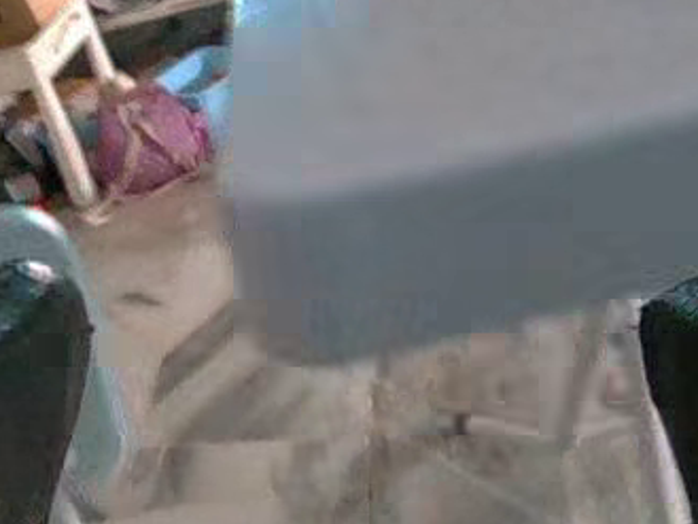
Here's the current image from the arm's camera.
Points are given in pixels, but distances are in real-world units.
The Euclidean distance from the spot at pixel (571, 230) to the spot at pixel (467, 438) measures 92.2 centimeters.
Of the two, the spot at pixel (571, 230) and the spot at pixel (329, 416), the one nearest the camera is the spot at pixel (571, 230).
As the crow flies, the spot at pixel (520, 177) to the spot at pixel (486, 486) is 88.3 centimeters.
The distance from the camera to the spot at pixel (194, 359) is 131.9 centimeters.
